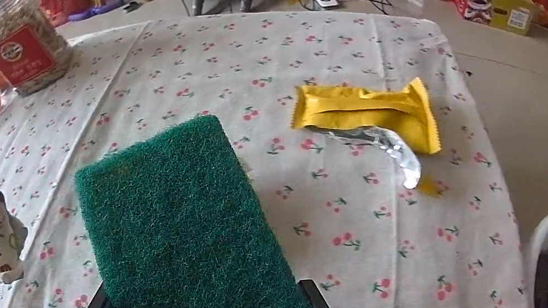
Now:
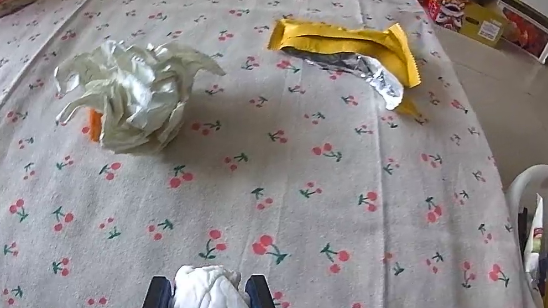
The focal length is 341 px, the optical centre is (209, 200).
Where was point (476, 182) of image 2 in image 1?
[492, 247]
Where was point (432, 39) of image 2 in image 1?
[456, 77]
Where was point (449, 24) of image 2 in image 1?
[478, 17]
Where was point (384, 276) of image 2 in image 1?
out of view
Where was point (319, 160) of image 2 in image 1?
[338, 251]
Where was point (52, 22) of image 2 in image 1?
[85, 103]
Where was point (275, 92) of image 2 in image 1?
[300, 179]
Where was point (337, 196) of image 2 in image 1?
[353, 286]
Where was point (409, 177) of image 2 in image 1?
[423, 258]
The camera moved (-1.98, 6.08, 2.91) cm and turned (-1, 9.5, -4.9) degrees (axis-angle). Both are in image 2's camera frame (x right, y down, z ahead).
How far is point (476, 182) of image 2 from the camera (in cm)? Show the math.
Match in image 1: (492, 247)
Lens distortion: too large to triangulate
Depth ~ 18.9 cm
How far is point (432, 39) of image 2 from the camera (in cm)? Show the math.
Match in image 1: (456, 77)
Lens distortion: too large to triangulate
Depth ~ 27.9 cm
